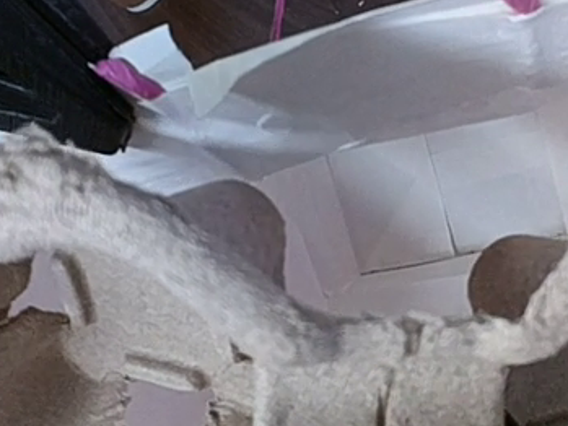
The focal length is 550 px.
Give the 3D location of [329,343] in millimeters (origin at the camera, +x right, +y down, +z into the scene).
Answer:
(5, 14, 58)

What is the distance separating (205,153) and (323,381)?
0.254 feet

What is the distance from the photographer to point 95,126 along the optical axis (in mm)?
116

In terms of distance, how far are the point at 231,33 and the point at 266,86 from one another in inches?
15.69

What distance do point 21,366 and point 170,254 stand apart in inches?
2.54

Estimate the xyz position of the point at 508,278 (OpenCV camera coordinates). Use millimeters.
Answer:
(34, 11, 79)

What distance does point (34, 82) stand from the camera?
4.17 inches

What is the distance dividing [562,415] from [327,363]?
0.162 ft

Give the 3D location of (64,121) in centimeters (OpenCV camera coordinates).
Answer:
(-4.9, -1.9, 11.6)

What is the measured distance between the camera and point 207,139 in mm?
120

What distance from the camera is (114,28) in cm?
55.7

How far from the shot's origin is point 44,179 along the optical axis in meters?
0.05

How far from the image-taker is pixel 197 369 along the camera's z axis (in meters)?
0.09

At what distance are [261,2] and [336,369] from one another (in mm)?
463

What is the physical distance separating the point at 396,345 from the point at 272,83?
63mm

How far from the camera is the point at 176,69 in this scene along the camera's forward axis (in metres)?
0.11

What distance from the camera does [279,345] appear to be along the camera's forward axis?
58 mm

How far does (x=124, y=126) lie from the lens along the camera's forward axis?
0.12 meters
